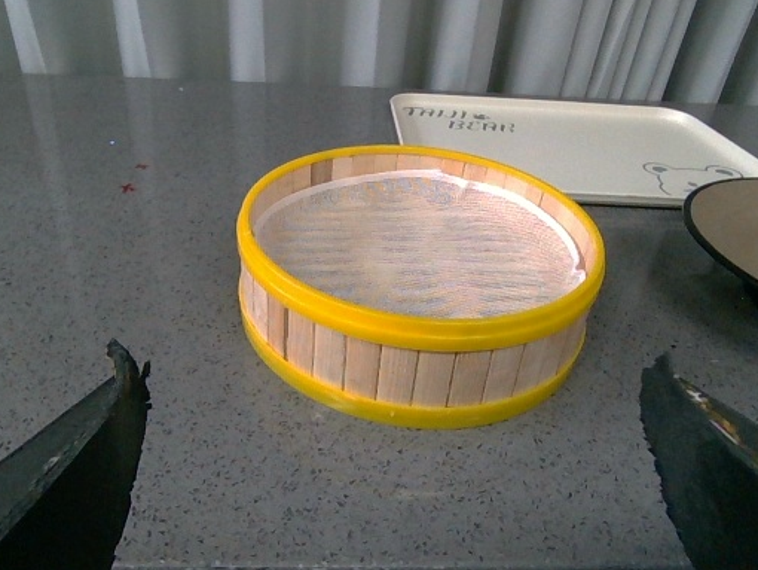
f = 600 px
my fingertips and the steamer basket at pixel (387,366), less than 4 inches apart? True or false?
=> False
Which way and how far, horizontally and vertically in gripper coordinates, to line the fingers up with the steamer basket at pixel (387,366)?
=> Right: 0.6 inches; down: 4.5 inches
